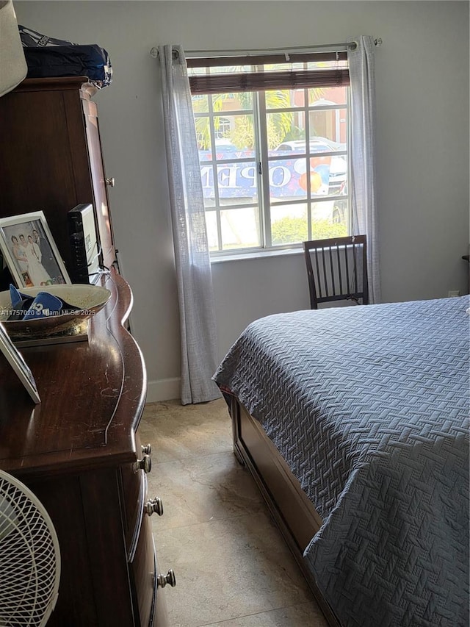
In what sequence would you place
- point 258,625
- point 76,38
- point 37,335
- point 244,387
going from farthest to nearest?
point 76,38 > point 244,387 > point 258,625 > point 37,335

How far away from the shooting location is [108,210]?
113 inches

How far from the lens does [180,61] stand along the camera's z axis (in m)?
3.22

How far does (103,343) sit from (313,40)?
8.85ft

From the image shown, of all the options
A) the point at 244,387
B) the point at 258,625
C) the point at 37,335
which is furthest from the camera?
the point at 244,387

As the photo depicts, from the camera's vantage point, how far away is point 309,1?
3.38m

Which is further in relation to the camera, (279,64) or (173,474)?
(279,64)

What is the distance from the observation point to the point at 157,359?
3643 mm

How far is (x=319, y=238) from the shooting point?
3.83m

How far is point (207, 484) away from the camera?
2.73 m

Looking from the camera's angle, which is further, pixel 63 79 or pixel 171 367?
pixel 171 367

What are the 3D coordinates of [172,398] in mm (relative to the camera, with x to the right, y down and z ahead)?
(-397, 534, 3701)

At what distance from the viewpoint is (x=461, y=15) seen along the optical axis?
11.8ft

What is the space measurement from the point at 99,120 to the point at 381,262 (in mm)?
1953

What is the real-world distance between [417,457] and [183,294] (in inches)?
85.4

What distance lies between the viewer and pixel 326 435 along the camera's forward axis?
1.74m

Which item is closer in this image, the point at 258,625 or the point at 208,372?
the point at 258,625

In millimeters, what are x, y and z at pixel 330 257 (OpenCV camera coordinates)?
(588, -345, 3619)

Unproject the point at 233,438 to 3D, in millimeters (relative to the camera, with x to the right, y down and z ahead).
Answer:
(-9, 632, 2961)

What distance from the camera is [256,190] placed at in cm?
366

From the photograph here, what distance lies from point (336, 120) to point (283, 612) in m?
2.82

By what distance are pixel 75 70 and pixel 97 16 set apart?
1.22 meters

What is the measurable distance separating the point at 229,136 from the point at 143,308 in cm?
116
